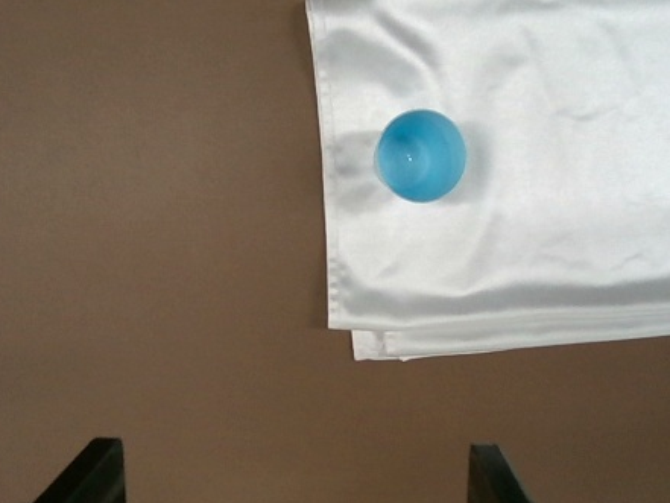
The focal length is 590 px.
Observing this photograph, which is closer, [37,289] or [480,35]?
[480,35]

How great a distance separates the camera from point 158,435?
23.54 inches

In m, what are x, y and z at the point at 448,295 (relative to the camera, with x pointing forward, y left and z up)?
(0.570, -0.110, -0.042)

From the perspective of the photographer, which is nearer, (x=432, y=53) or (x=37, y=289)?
(x=432, y=53)

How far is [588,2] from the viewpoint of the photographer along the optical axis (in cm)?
54.0

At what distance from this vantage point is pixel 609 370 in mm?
582

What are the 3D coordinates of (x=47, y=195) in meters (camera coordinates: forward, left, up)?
(0.572, 0.281, 0.055)

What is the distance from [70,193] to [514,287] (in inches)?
17.35

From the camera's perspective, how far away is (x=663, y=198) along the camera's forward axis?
1.842 feet

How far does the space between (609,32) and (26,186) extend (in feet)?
1.889

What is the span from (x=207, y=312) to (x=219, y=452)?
0.476ft

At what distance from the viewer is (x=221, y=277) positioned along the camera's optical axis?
579 mm

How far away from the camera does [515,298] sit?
1.868ft

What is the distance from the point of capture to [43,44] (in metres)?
0.556

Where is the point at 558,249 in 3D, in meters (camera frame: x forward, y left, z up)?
(0.567, -0.215, 0.002)

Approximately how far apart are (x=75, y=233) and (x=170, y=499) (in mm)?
288

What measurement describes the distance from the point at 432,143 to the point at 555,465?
35.9 centimetres

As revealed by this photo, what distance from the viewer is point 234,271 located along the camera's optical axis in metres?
0.578

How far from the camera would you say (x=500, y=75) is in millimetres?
551

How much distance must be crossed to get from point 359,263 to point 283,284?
7.7 cm
